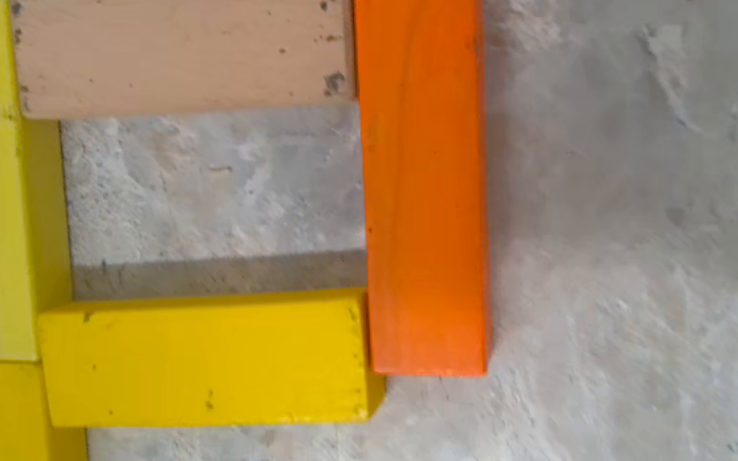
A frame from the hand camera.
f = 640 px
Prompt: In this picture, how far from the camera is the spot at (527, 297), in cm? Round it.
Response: From the lens, the spot at (527, 297) is about 17 cm away.

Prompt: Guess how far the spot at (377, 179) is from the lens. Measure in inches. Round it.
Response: The spot at (377, 179) lies at roughly 6 in from the camera.

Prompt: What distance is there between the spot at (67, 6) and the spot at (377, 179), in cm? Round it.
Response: distance from the spot at (67, 6) to the spot at (377, 179) is roughly 9 cm

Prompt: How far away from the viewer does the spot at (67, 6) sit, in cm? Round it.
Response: Along the camera's viewing axis, the spot at (67, 6) is 18 cm out.

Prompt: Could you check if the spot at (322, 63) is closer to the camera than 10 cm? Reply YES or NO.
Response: NO

